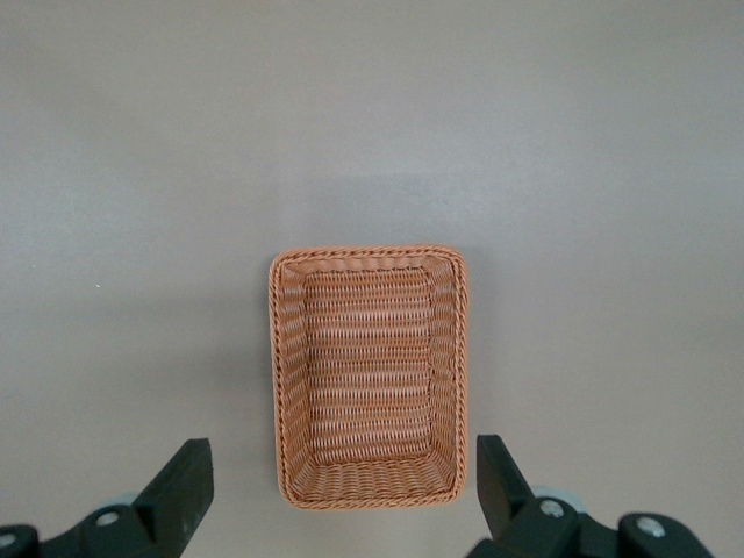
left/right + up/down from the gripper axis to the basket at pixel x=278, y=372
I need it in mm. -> left by 108 / down by 103
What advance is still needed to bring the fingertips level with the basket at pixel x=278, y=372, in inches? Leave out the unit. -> 15.7
